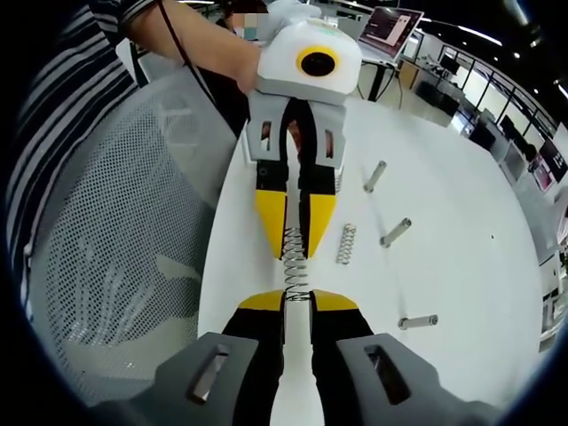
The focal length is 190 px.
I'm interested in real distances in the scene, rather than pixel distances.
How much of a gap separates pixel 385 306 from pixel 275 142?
210 millimetres

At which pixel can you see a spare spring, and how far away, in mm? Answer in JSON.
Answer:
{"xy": [347, 244], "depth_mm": 221}

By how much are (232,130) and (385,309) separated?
369 millimetres

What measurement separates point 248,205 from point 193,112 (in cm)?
16.4

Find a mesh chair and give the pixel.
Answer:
(115,222)

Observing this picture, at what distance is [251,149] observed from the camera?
0.126 meters

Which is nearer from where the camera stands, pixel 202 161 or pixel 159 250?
pixel 159 250

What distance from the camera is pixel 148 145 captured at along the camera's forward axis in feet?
0.535

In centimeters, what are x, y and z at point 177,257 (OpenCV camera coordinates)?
(-13.7, 5.8, 19.0)

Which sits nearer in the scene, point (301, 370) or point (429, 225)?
point (301, 370)

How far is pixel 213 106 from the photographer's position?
0.839 ft

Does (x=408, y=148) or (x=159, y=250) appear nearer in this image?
(x=159, y=250)

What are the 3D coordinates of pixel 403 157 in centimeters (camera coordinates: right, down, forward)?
(23.9, -11.2, 34.1)

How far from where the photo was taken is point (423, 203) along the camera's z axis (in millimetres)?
274

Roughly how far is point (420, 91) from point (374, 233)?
480.5 cm

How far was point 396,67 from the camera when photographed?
1.277 feet

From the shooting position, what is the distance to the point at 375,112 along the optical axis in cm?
45.5

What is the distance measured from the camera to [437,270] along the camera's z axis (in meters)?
0.206

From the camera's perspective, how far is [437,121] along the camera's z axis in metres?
2.489
